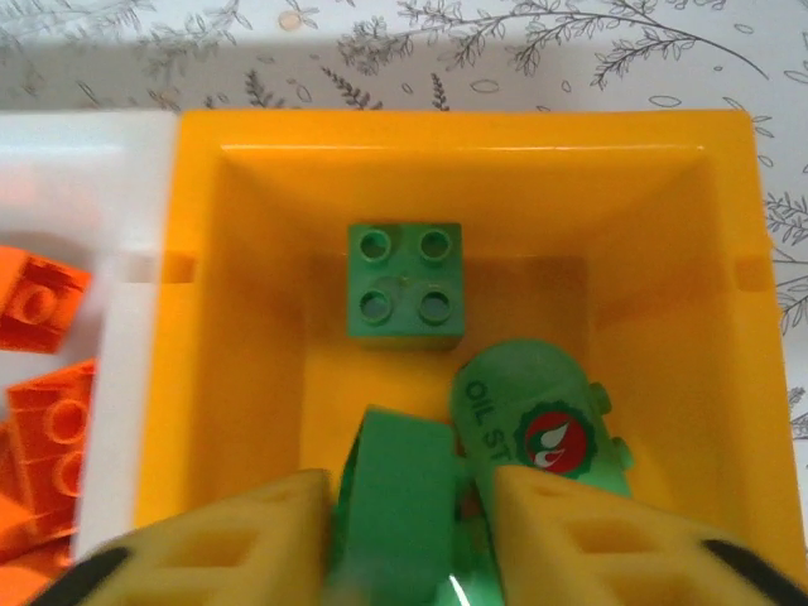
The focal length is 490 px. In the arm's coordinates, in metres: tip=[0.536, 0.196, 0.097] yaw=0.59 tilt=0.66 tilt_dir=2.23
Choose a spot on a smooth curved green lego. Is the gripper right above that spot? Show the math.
Smooth curved green lego: pixel (394, 494)
Going straight down, the gripper lands at: (413, 490)
Gap right in the picture ≈ -0.002 m
Gap up in the picture ≈ 0.002 m
Picture right, in the arm's axes = (cos(yaw), sin(yaw)) = (cos(0.59), sin(0.59)) = (0.831, 0.556)
Picture up, in the arm's axes = (-sin(yaw), cos(yaw)) = (-0.556, 0.831)
Move = gap right × picture right + gap up × picture up = -0.002 × (0.831, 0.556) + 0.002 × (-0.556, 0.831) = (-0.003, 0.001) m
Goal = tip + move = (0.536, 0.196) + (-0.003, 0.001) = (0.533, 0.197) m
Distance to move = √((-0.003)² + 0.001²) = 0.003 m
Lined up (within 0.02 m)? 0.003 < 0.02, so yes
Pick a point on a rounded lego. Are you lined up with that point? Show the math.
Rounded lego: pixel (537, 423)
Going straight down, the gripper lands at: (413, 490)
Gap right in the picture ≈ 0.032 m
Gap up in the picture ≈ 0.011 m
Picture right, in the arm's axes = (cos(yaw), sin(yaw)) = (cos(0.59), sin(0.59)) = (0.831, 0.556)
Picture up, in the arm's axes = (-sin(yaw), cos(yaw)) = (-0.556, 0.831)
Move = gap right × picture right + gap up × picture up = 0.032 × (0.831, 0.556) + 0.011 × (-0.556, 0.831) = (0.020, 0.027) m
Goal = tip + move = (0.536, 0.196) + (0.020, 0.027) = (0.556, 0.223) m
Distance to move = √(0.020² + 0.027²) = 0.034 m
Lined up (within 0.02 m)? 0.034 ≥ 0.02, so no
